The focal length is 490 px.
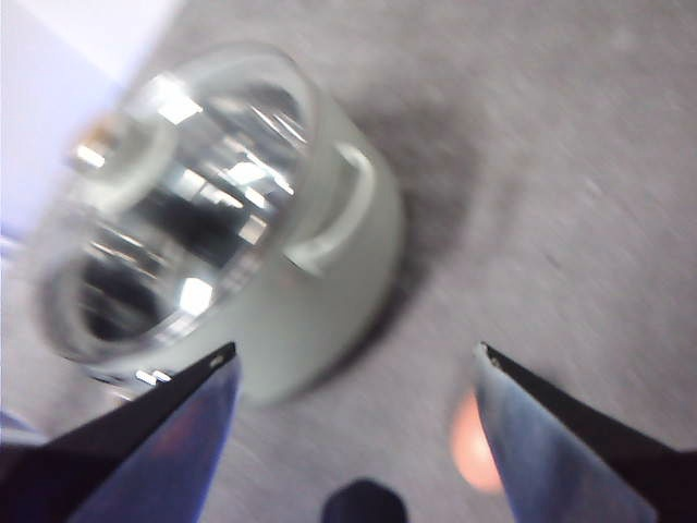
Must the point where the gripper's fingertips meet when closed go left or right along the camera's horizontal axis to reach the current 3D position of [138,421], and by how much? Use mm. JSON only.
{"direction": "left", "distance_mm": 38}

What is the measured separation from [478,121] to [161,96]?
0.25 metres

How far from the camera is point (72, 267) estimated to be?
0.37 metres

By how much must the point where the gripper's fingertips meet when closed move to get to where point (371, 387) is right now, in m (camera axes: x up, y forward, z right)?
(-0.063, 0.207, 0.010)

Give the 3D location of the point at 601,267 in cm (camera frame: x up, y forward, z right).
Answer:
(-0.5, 29.7, 14.7)

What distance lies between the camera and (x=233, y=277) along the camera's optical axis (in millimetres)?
258

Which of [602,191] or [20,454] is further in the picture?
[602,191]

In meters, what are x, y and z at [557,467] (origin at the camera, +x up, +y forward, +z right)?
(-0.038, 0.090, 0.036)

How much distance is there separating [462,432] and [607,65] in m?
0.28

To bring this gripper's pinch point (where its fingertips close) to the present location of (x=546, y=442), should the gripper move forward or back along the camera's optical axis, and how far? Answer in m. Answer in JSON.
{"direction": "back", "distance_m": 0.041}

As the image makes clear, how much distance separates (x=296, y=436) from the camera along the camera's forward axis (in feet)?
1.17

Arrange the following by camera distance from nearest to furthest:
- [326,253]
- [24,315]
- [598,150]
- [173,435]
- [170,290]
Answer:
[173,435] < [326,253] < [598,150] < [170,290] < [24,315]

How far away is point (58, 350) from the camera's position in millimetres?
308

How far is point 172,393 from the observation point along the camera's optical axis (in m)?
0.10

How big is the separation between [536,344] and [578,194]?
0.345ft

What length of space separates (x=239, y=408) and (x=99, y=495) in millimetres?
343

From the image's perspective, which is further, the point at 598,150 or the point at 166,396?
the point at 598,150

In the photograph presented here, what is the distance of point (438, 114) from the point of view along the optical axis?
422mm

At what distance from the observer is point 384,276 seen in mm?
337

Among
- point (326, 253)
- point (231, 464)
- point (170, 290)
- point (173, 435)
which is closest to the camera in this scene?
point (173, 435)

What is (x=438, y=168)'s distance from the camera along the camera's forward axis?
0.40m

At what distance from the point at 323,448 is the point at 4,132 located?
2.580 ft

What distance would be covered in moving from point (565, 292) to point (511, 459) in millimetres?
216

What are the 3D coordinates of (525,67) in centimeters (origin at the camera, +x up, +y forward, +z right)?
(15.5, 39.5, 13.5)

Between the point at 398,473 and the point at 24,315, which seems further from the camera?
the point at 24,315

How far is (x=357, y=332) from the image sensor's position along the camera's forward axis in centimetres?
33.3

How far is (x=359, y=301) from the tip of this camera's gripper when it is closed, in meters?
0.19
